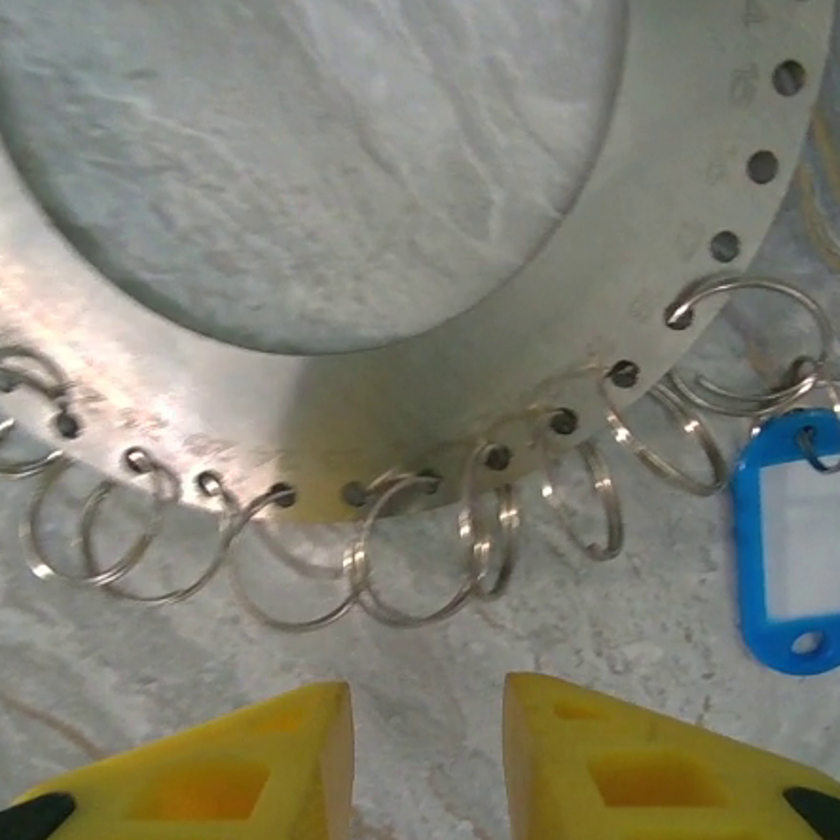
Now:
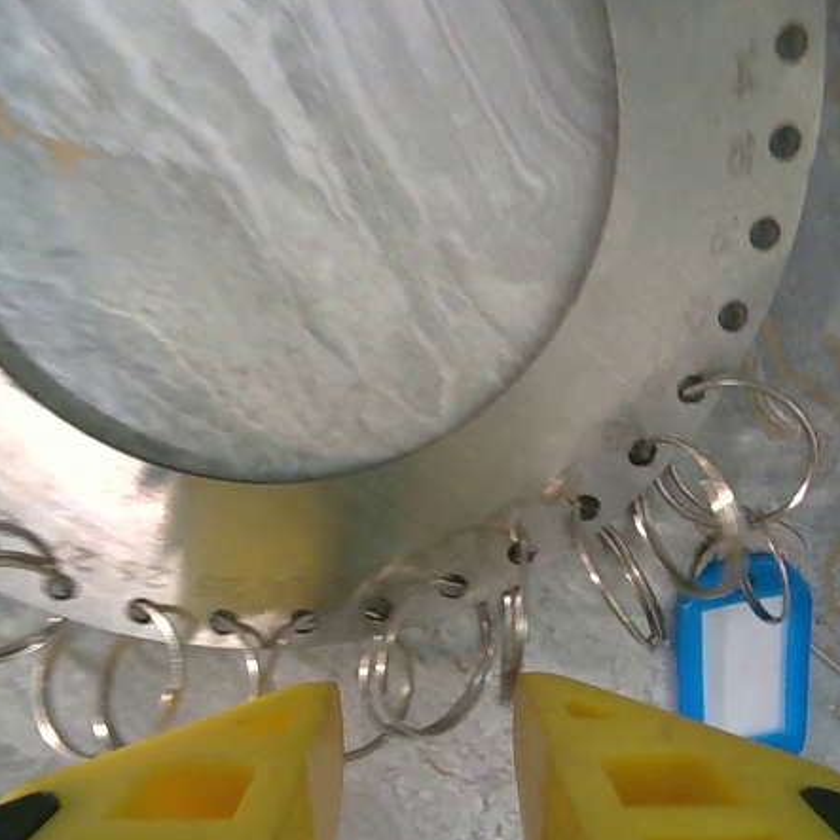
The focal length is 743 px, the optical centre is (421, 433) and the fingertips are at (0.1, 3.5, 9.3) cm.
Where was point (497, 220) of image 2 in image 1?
[544, 36]
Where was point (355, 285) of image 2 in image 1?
[408, 103]
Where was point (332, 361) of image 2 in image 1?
[386, 181]
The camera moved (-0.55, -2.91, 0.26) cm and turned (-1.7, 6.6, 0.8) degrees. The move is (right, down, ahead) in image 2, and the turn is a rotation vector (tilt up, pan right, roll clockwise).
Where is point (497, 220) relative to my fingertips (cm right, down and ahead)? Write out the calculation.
Match in image 1: (544, 36)
Lens distortion: small
Without the rotation = (544, 36) rotated by (1.7, -6.6, -0.8) degrees = (453, 11)
Shift in y = 11 - 220 = -209 px
Pixels from centre = 11 - 433 = -422 px
Depth = (focal length * move down - pixels from centre * move ahead) / shift = (743 * (-2.91) - (-422) * 0.26) / (-209) = (-2162.13 - (-109.72)) / (-209) = -2052.41 / (-209) = 9.8 cm
Right of the camera = (x - centre x) * depth / focal length = (497 - 421) * 9.8 / 743 = 1.0 cm
Down from the camera = (y - centre y) * depth / focal length = (220 - 433) * 9.8 / 743 = -2.8 cm
From the fingertips = (right, down, depth) - fingertips = (1.0, -2.8, 9.8) - (0.1, 3.5, 9.3) = (0.9, -6.3, 0.5) cm
Between the fingers? no
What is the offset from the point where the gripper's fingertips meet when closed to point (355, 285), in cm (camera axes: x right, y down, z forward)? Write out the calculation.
Match in image 1: (408, 103)
Lens distortion: small
Without the rotation = (408, 103) rotated by (1.7, -6.6, -0.8) degrees = (316, 74)
Shift in y = 74 - 285 = -211 px
Pixels from centre = 74 - 433 = -359 px
Depth = (focal length * move down - pixels from centre * move ahead) / shift = (743 * (-2.91) - (-359) * 0.26) / (-211) = (-2162.13 - (-93.34)) / (-211) = -2068.79 / (-211) = 9.8 cm
Right of the camera = (x - centre x) * depth / focal length = (355 - 421) * 9.8 / 743 = -0.9 cm
Down from the camera = (y - centre y) * depth / focal length = (285 - 433) * 9.8 / 743 = -2.0 cm
From the fingertips = (right, down, depth) - fingertips = (-0.9, -2.0, 9.8) - (0.1, 3.5, 9.3) = (-1.0, -5.5, 0.5) cm
Between the fingers? no
